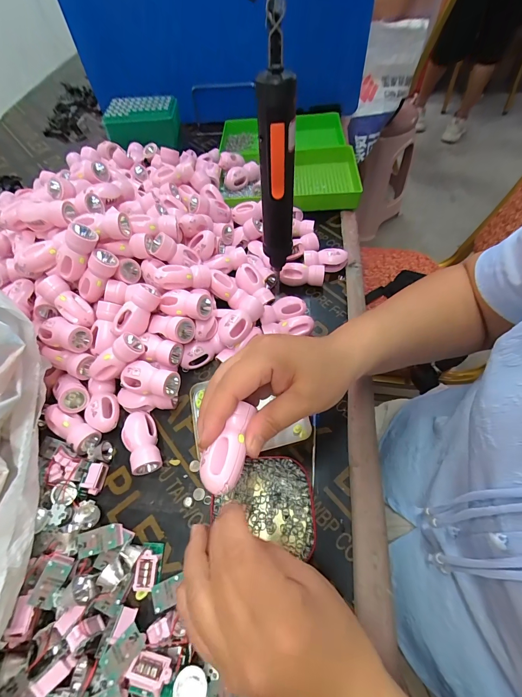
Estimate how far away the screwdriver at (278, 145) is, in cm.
31.0
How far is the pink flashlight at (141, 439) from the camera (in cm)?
34.6
